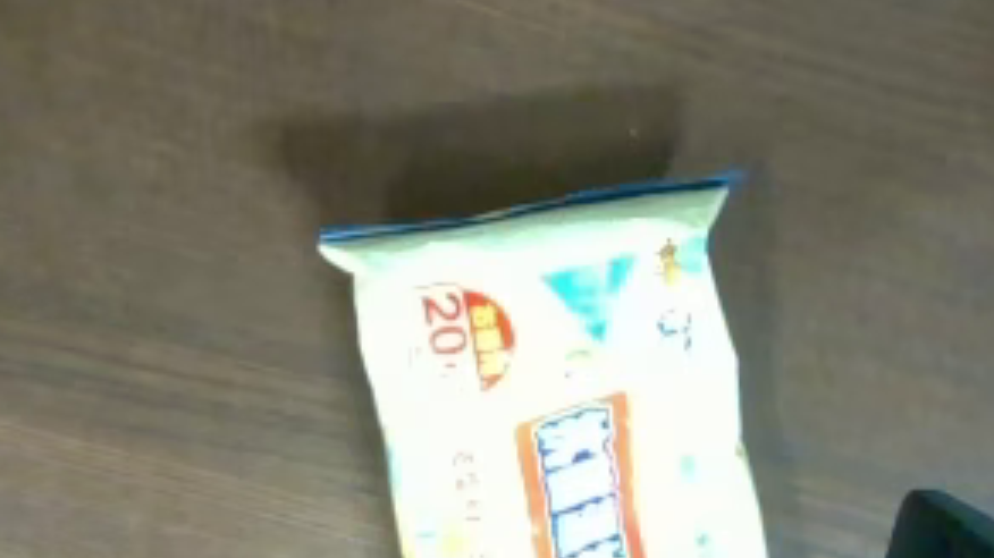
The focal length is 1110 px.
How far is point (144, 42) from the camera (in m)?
0.372
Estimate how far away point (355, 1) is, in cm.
37.8
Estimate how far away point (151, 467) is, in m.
0.377
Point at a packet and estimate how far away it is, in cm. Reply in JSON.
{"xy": [539, 321], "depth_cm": 34.7}
